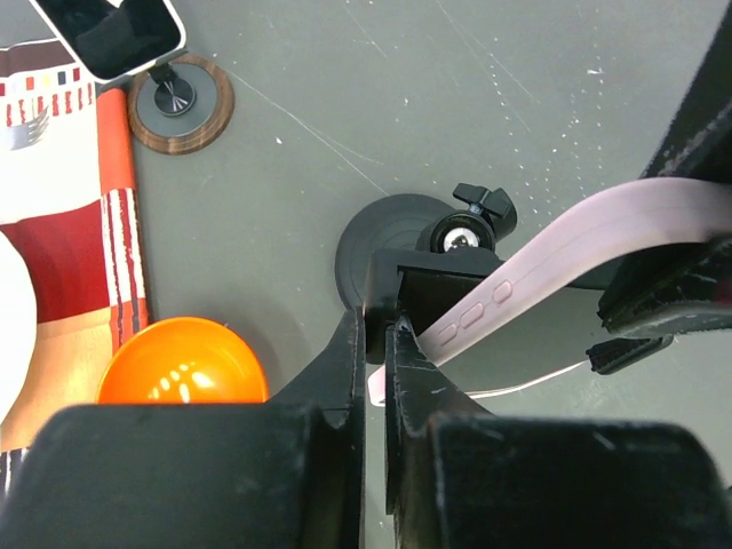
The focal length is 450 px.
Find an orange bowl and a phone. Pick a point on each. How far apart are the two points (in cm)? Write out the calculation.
Orange bowl: at (187, 359), depth ≈ 31.1 cm
Phone: at (118, 39), depth ≈ 30.1 cm
Gap across the image ≈ 22.4 cm
Depth gap = 31.1 - 30.1 = 1.0 cm
Distance = √(gap across the image² + depth gap²) = √(22.4² + 1.0²) = 22.4 cm
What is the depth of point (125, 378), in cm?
29.5
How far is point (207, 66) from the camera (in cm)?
39.0
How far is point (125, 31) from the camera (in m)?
0.300
